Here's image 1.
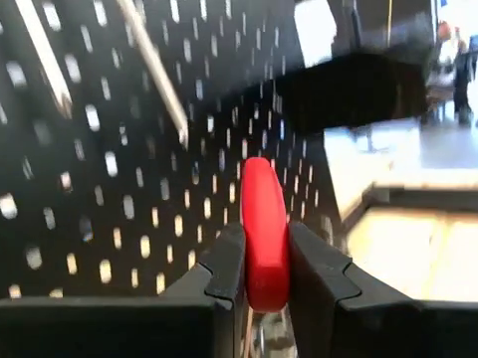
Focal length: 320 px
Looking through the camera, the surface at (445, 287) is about 38 cm away.
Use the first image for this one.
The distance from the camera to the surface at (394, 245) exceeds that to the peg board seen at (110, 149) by 32 cm.
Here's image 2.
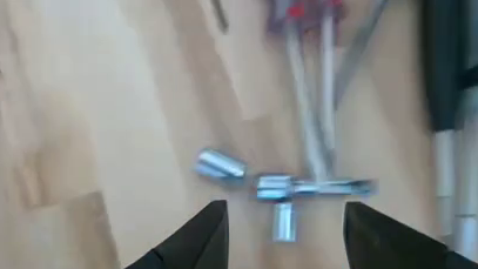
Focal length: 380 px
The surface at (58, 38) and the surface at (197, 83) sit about 9 cm from each other.
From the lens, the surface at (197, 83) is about 25 cm away.
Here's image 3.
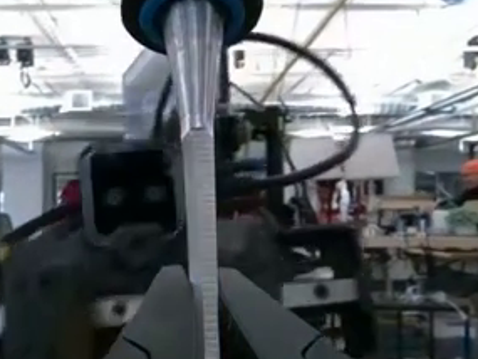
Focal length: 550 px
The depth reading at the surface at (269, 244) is 20 cm.
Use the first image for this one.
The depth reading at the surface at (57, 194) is 15 cm.
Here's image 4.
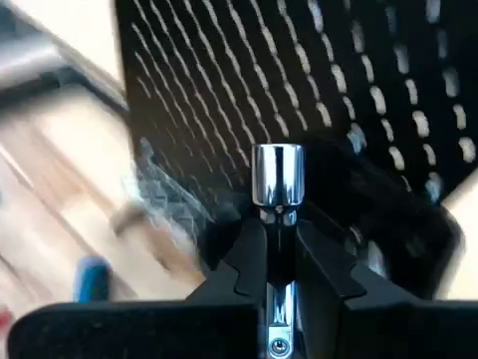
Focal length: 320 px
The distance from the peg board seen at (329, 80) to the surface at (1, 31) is 252 cm.
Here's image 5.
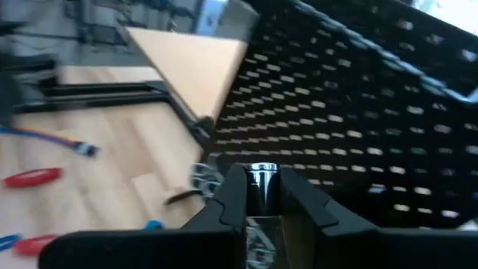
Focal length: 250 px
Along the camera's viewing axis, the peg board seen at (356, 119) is 25 cm out.
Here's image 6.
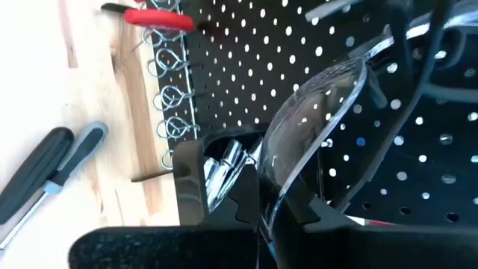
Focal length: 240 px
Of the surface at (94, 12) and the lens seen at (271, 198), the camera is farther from the surface at (94, 12).
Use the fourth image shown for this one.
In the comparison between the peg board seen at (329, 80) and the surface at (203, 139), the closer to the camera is the peg board seen at (329, 80).
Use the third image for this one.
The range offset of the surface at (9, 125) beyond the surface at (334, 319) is 431 cm.
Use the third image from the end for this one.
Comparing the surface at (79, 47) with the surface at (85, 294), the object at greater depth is the surface at (79, 47).
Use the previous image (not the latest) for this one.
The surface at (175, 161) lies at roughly 57 cm from the camera.
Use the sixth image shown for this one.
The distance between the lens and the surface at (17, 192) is 26 cm.
